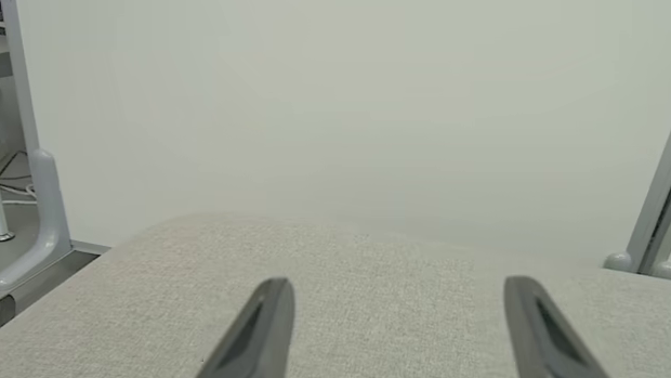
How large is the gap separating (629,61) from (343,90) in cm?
38.6

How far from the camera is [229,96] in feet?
2.712

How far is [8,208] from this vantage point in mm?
1364

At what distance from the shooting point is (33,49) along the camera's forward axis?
87.8 centimetres

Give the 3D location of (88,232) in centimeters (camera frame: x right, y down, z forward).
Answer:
(-43.1, 7.9, 99.7)

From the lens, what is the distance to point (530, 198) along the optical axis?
2.480 ft

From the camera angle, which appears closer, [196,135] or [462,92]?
[462,92]

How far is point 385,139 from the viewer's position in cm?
78.6

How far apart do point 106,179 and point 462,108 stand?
0.592 metres

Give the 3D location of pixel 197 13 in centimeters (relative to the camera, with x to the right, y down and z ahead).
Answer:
(-18.5, -23.9, 79.5)

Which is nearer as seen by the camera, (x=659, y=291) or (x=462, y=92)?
(x=659, y=291)

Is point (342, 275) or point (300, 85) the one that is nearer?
point (342, 275)

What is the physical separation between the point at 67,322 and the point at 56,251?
748 mm

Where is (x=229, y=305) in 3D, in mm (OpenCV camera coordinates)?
(-70, 78, 361)

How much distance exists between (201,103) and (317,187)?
208mm

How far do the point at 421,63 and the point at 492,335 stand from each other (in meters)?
0.486

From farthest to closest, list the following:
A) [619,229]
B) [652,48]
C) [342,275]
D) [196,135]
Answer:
[196,135] → [619,229] → [652,48] → [342,275]

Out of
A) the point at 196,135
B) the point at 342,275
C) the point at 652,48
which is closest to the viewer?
the point at 342,275

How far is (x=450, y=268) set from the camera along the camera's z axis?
0.425 metres

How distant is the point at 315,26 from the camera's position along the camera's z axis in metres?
0.759

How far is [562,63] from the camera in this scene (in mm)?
691

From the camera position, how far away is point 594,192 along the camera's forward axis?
28.69 inches

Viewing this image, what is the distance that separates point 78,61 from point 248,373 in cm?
89.6
